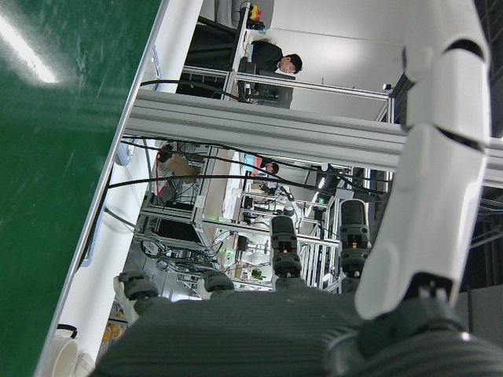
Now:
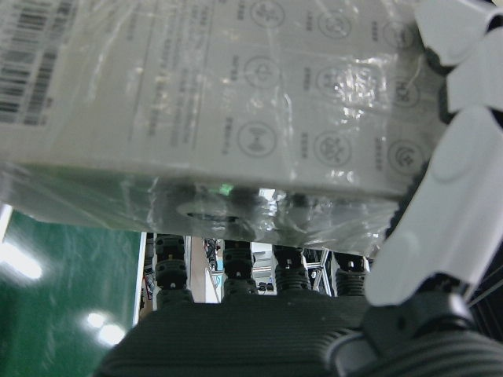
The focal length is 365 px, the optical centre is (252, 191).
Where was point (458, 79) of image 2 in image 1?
moved
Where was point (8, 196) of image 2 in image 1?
out of view
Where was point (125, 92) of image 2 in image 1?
out of view
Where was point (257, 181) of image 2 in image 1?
out of view
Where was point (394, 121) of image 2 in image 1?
out of view
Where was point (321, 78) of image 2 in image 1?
out of view
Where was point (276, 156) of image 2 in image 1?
out of view
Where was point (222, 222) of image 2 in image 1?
out of view
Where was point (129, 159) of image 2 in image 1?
out of view
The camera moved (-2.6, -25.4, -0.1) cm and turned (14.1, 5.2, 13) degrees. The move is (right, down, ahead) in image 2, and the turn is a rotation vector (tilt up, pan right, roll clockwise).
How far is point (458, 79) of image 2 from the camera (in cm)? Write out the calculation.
In image 1: it moved, so can't triangulate
Depth by eye ~ 8.4 cm
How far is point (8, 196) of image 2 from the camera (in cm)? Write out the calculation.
In image 1: out of view, so can't triangulate
Depth by eye ~ 11.3 cm
